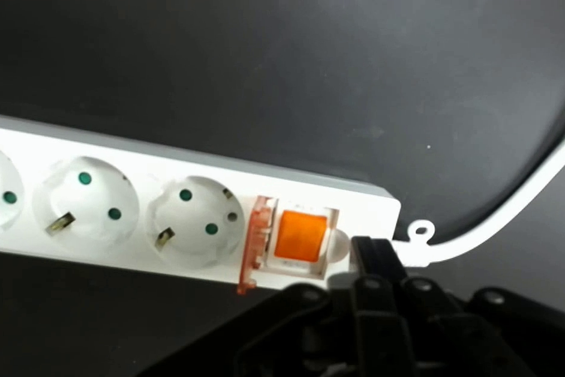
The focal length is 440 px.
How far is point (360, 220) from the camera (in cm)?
18.7
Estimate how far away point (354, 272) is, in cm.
15.4
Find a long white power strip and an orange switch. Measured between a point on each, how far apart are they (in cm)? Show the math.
Long white power strip: pixel (28, 188), depth ~ 16.9 cm
Orange switch: pixel (303, 227), depth ~ 18.6 cm
Difference in the image plane ~ 10.7 cm
Depth difference = 18.6 - 16.9 = 1.7 cm
Distance = sqrt(difference in the image plane**2 + depth difference**2) = sqrt(10.7**2 + 1.7**2) = 10.8 cm
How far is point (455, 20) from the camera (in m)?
0.209
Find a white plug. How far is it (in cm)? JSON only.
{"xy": [84, 197], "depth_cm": 18.7}
